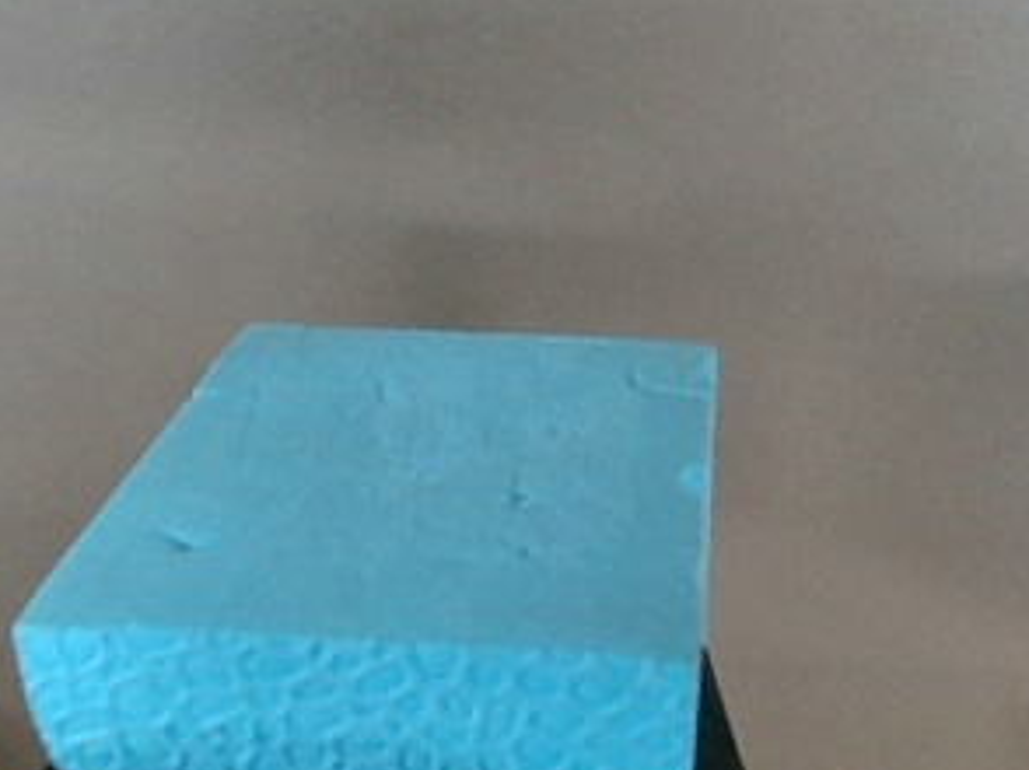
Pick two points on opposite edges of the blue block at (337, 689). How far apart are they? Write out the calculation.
Actual span ≈ 5.6 cm
Endpoints: (24, 677), (696, 703)
Span in pixels = √((696 − 24)² + (703 − 677)²) = 673 px
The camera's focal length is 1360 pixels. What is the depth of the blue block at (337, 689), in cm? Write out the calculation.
Distance from the camera = focal length × actual span ÷ span in pixels = 1360 × 5.6 ÷ 673 = 11.3 cm
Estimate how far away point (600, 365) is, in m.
0.154
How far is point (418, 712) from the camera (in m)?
0.111
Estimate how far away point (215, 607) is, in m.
0.113
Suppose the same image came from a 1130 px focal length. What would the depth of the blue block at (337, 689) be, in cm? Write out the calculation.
Distance from the camera = focal length × actual span ÷ span in pixels = 1130 × 5.6 ÷ 673 = 9.4 cm
